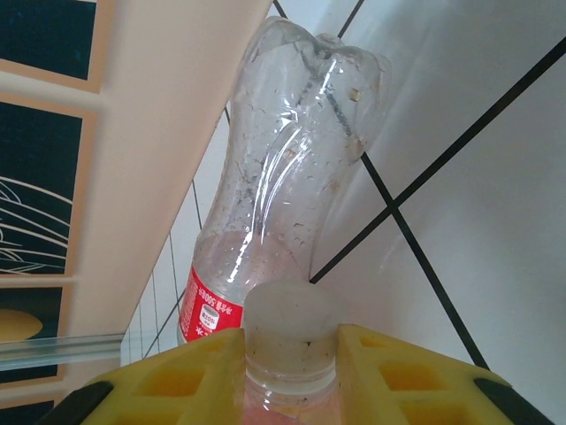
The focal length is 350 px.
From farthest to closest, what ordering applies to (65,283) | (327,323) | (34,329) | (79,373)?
1. (79,373)
2. (34,329)
3. (65,283)
4. (327,323)

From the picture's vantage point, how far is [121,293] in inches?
24.66

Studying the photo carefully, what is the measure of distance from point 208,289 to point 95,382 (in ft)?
0.33

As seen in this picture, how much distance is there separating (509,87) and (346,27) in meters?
0.10

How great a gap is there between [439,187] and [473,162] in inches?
0.59

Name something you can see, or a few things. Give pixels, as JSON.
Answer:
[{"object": "clear red-labelled bottle", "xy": [283, 168]}]

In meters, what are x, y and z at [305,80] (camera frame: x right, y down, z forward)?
(0.008, -0.048, 0.122)

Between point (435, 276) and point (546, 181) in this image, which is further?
point (435, 276)

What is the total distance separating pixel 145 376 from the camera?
66 mm

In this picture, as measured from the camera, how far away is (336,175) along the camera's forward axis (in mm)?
152

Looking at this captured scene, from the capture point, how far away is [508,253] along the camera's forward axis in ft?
0.35

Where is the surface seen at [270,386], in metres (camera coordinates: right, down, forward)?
(-0.004, 0.049, 0.100)

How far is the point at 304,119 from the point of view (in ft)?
0.42

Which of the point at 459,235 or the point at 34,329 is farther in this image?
the point at 34,329

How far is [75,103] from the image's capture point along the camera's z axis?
32.4 cm

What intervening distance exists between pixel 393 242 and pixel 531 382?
0.211 feet

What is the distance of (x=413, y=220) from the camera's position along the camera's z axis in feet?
0.46

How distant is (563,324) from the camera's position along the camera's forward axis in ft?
0.31
